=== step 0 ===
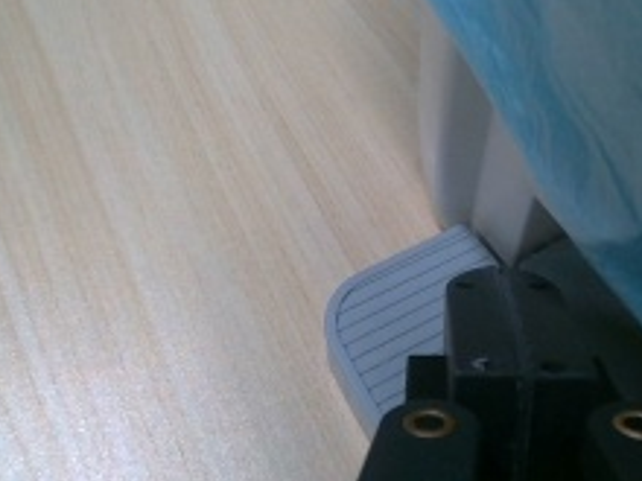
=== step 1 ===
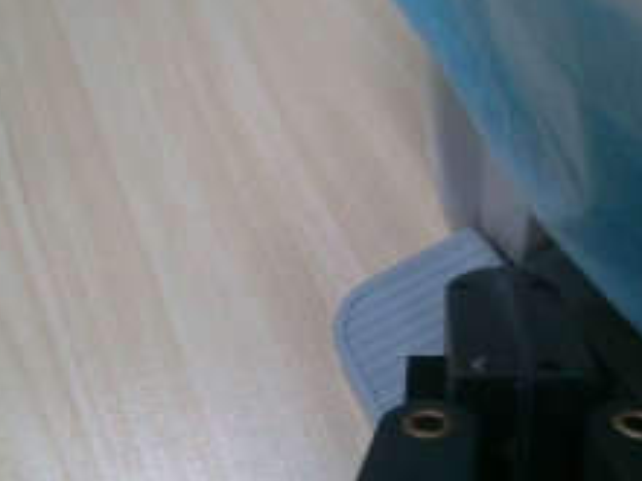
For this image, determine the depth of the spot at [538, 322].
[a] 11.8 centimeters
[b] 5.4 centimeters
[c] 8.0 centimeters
c
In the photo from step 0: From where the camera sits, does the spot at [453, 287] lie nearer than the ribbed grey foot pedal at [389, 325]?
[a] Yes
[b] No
a
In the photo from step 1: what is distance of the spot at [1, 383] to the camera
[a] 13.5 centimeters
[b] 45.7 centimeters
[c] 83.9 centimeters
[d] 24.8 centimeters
a
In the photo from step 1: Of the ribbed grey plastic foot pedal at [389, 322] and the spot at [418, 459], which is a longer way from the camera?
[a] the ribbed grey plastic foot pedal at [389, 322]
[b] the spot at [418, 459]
a
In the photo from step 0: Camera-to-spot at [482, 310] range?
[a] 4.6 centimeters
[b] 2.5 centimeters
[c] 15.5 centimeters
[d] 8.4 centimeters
d
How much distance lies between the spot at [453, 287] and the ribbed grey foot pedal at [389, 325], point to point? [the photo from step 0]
2.4 centimeters.
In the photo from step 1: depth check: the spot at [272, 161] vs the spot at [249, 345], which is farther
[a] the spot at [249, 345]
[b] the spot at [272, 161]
b
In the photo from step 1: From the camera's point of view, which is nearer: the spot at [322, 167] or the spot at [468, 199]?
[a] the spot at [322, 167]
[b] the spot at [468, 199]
b
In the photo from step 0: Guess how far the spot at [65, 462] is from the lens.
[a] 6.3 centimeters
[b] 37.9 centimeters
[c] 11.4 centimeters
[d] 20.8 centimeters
c
